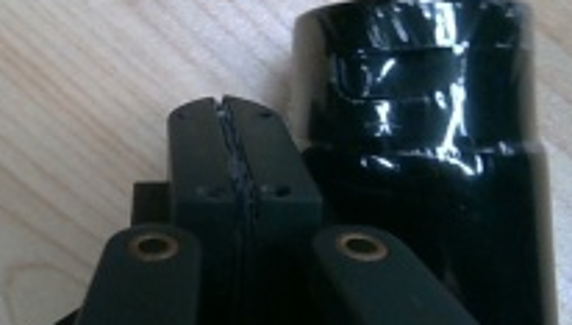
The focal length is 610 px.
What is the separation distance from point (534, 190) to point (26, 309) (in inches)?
3.67

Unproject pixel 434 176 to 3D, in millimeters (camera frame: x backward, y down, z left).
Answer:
(-87, 2, -19)

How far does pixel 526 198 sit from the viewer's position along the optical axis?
9.0cm

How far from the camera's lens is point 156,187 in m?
0.089

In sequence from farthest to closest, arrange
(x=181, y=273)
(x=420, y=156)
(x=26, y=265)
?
(x=26, y=265)
(x=420, y=156)
(x=181, y=273)

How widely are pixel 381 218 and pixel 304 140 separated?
0.63 inches

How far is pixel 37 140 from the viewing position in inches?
4.72

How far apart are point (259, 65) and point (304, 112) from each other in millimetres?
37

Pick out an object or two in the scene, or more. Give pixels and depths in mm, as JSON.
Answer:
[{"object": "glossy black taped cylinder", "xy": [417, 76], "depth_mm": 86}]

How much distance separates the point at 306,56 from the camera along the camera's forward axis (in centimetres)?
9.3

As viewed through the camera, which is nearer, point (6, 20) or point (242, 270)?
point (242, 270)

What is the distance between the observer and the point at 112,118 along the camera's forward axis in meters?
0.122

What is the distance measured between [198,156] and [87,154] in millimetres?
46

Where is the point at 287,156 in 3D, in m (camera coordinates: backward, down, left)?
(-0.087, -0.001, 0.000)

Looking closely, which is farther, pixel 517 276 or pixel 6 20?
pixel 6 20

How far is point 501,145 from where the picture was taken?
88 mm

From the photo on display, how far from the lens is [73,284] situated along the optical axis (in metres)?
0.119

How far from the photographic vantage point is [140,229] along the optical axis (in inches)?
2.88
